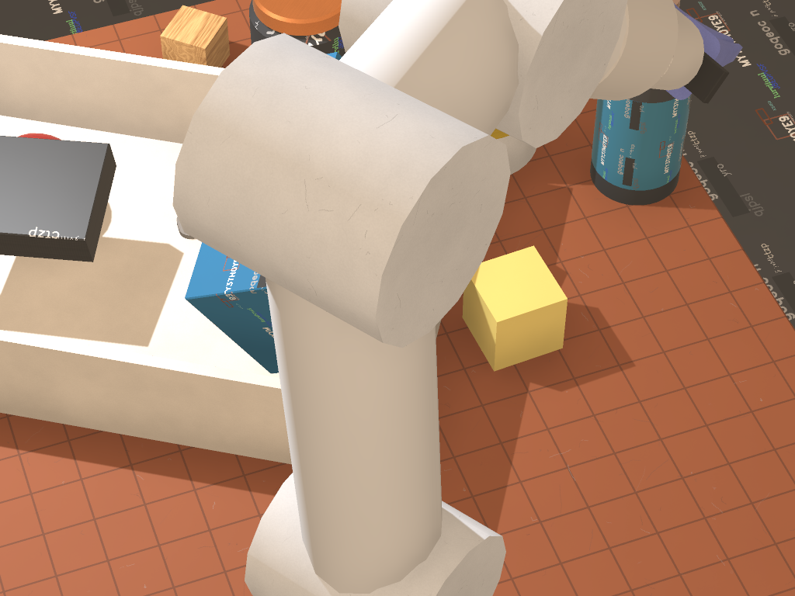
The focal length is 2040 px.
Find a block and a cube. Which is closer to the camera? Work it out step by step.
Block: pixel (196, 38), depth ≈ 146.3 cm
Cube: pixel (515, 309), depth ≈ 128.0 cm
Depths: 128.0 < 146.3
Answer: cube
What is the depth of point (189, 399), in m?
1.234
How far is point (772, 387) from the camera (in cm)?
130.2
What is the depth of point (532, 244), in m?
1.383
